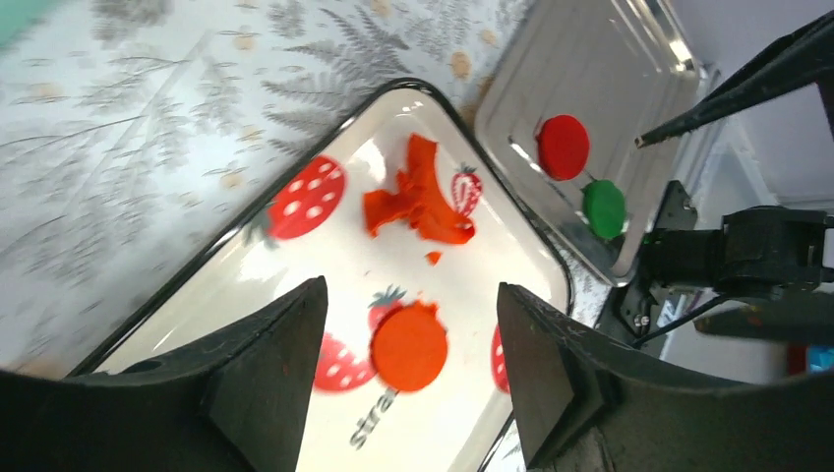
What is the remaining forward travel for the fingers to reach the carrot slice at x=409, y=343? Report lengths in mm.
62 millimetres.
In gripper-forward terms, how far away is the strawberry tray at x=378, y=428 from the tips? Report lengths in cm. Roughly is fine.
Around 1 centimetre to go.
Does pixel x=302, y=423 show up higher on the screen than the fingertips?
No.
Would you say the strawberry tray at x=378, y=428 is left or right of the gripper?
For the strawberry tray at x=378, y=428, it's left.
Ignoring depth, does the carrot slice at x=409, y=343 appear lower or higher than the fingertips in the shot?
In the shot, the carrot slice at x=409, y=343 appears lower than the fingertips.
